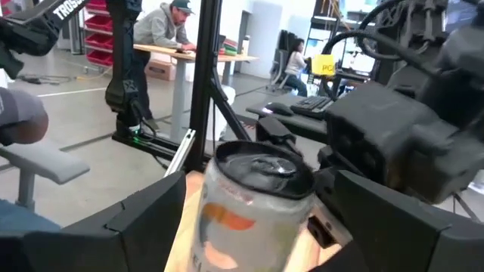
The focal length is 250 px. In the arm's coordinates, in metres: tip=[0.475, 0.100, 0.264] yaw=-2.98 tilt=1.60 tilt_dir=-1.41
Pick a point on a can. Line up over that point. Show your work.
Can: pixel (258, 191)
Spot straight below the gripper: (263, 178)
Offset right in the image ≈ -0.002 m
Offset up in the image ≈ -0.009 m
Image right, in the arm's axes = (cos(yaw), sin(yaw)) = (cos(-2.98), sin(-2.98)) = (-0.987, -0.161)
Image up, in the arm's axes = (-sin(yaw), cos(yaw)) = (0.161, -0.987)
Move = offset right × image right + offset up × image up = -0.002 × (-0.987, -0.161) + (-0.009) × (0.161, -0.987) = (0.001, 0.009) m
Goal = tip + move = (0.475, 0.100) + (0.001, 0.009) = (0.476, 0.109) m
Distance to move = √(0.001² + 0.009²) = 0.009 m
Lined up to begin with (within 0.02 m)? 0.009 < 0.02, so yes
